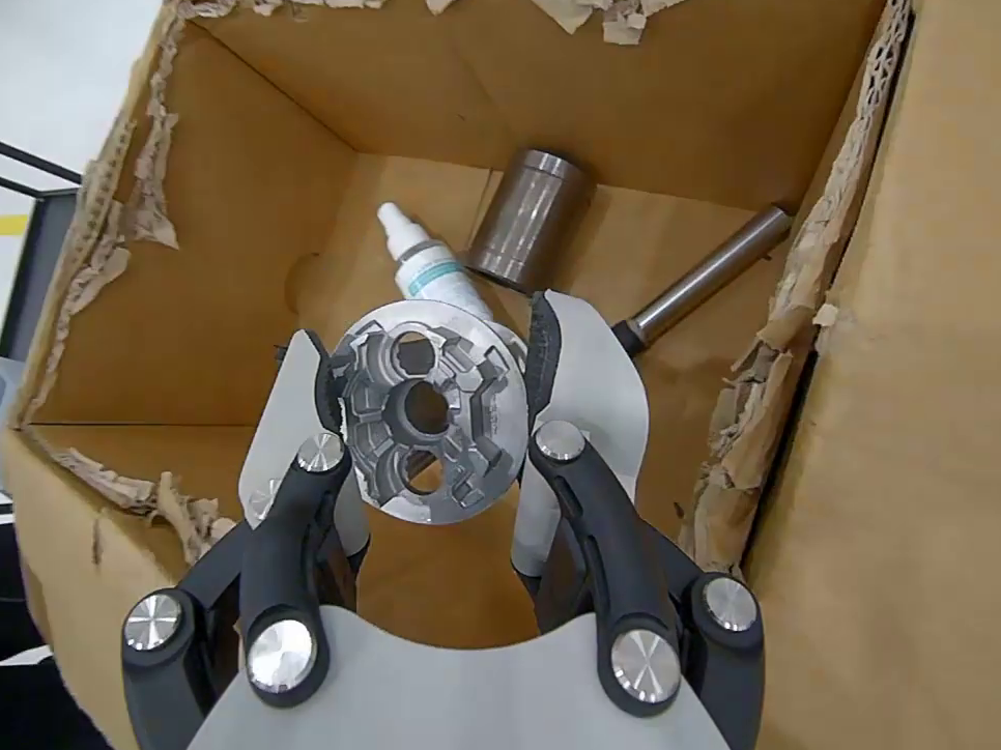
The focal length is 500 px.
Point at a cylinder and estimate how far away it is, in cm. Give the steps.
Location: (544, 194)
Opposite edges: (499, 283), (561, 158)
Span in the image = sqrt((561 - 499)**2 + (283 - 158)**2) = 140 px
Real span ~ 7.4 cm
Depth = focal length * real span / span in the image = 500 * 7.4 / 140 = 26.4 cm
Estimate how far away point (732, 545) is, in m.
0.11
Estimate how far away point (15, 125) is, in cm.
217.9
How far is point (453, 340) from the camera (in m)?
0.11
